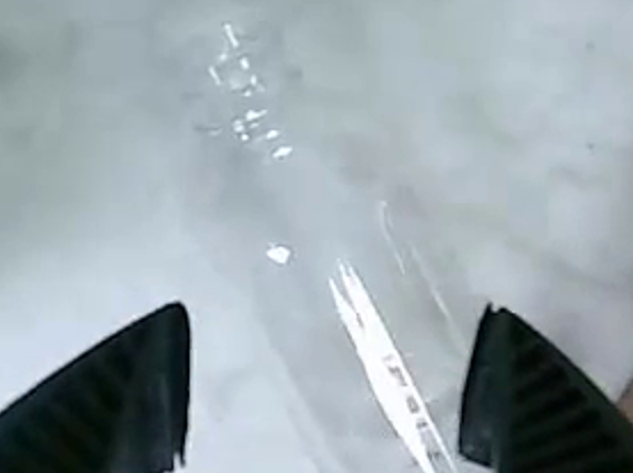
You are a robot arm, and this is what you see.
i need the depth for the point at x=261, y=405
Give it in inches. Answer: about 8.9in
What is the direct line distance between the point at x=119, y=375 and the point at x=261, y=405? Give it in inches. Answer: about 4.2in
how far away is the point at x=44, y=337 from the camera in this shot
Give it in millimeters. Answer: about 214mm
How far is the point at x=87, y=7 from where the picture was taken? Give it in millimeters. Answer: about 187mm
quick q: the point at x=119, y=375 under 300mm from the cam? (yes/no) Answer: yes
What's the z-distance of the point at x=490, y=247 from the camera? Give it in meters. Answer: about 0.217m
